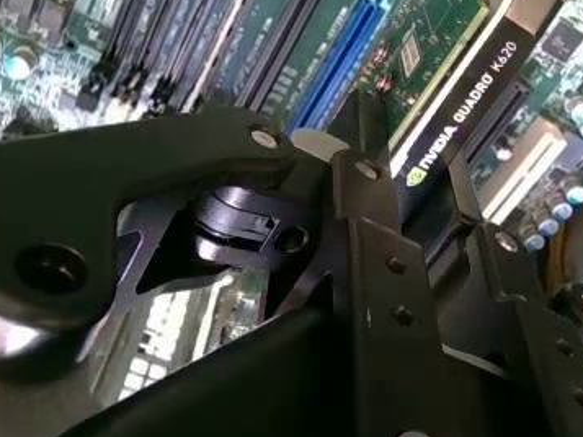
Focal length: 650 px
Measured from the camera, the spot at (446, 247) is 13 cm away.
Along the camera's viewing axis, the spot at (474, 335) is 10 cm out.
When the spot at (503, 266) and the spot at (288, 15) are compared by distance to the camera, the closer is the spot at (503, 266).
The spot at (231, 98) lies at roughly 24 cm from the camera.
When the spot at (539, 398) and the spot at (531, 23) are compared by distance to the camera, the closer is the spot at (539, 398).
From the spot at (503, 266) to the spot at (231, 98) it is 15 cm.
